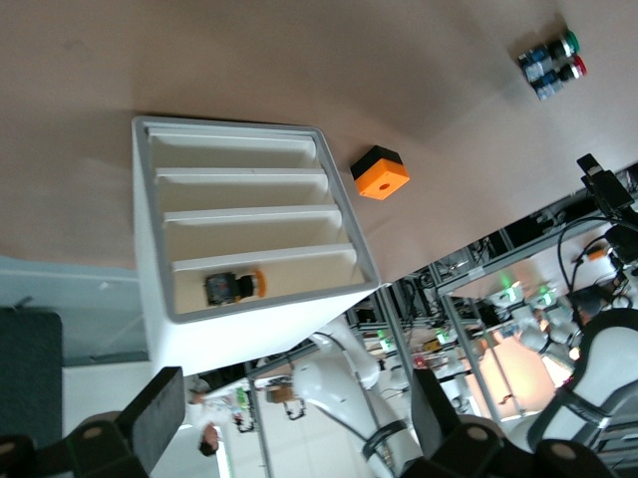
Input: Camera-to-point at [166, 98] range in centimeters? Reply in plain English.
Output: 50.7 centimetres.
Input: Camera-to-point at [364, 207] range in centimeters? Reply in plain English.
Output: 95.8 centimetres.
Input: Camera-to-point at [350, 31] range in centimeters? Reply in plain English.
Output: 49.5 centimetres.
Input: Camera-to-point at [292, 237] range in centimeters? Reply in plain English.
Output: 57.1 centimetres.
